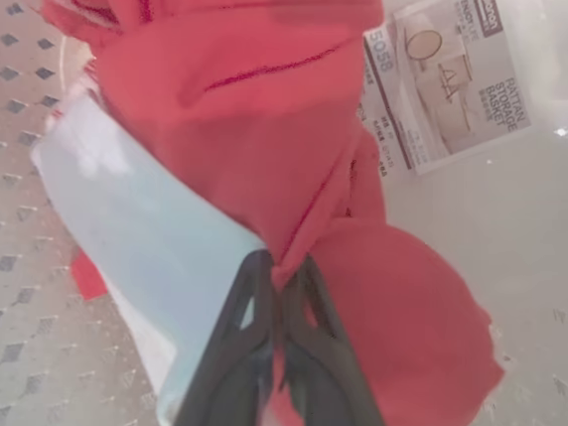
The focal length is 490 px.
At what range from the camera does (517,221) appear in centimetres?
20.9

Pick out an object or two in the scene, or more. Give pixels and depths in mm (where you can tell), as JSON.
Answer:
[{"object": "paper label", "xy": [452, 76], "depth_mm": 197}, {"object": "red clothes", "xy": [228, 62]}]

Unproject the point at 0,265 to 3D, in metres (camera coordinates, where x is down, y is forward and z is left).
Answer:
(0.020, 0.185, 0.107)

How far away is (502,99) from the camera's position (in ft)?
0.64

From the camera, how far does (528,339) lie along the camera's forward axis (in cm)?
21.3

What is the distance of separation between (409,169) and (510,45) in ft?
0.21

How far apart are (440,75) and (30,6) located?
6.09 inches

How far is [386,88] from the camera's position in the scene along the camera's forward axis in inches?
8.02

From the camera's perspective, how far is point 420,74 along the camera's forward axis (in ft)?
0.65

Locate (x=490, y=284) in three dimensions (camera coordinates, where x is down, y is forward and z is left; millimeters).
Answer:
(33, 220, -93)

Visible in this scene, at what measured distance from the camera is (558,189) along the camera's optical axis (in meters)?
0.20

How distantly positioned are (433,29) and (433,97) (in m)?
0.03

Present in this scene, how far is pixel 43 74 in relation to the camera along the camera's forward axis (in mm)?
188

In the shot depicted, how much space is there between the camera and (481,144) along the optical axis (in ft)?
0.67

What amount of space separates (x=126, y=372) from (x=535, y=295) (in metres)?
0.19
